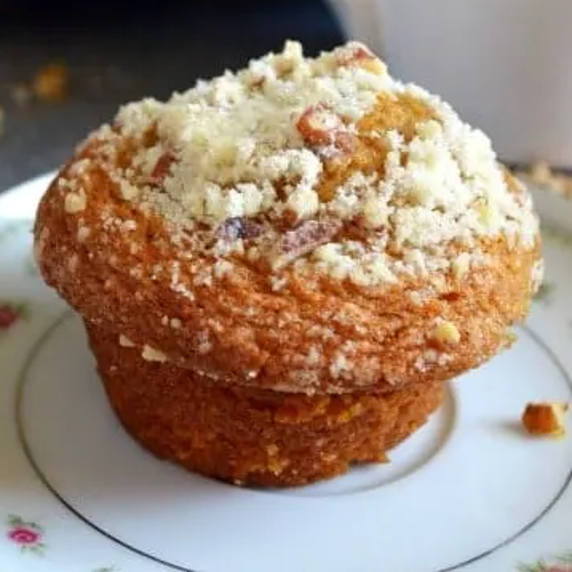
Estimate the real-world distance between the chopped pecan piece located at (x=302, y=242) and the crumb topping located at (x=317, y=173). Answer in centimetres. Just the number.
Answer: 1.2
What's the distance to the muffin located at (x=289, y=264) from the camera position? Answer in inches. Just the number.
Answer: 12.8
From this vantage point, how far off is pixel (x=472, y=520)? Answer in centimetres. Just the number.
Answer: 33.3
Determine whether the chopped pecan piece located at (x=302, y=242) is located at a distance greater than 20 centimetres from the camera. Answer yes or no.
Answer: Yes.
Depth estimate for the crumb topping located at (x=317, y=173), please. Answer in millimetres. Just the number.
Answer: 332
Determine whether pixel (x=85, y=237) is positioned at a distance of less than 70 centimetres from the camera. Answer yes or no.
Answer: Yes.
